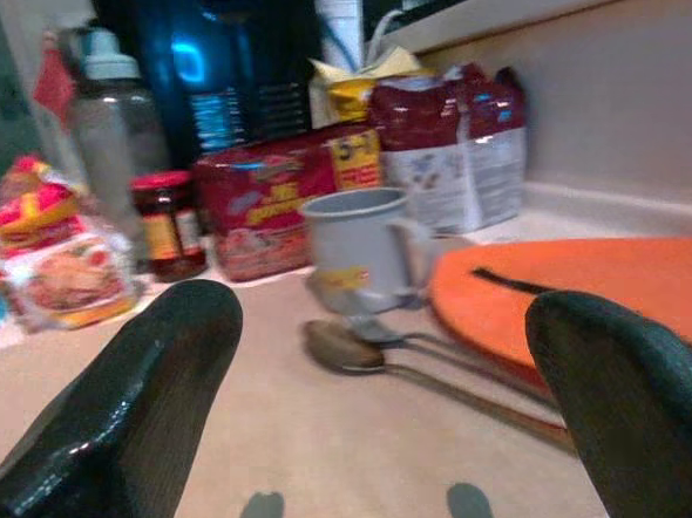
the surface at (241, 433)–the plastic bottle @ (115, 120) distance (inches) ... 15.1
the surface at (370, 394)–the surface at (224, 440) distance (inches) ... 3.1
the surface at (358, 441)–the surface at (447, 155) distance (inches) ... 13.1
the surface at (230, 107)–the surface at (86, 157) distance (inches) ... 7.5
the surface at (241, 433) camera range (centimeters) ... 24.3
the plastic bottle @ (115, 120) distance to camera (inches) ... 19.2
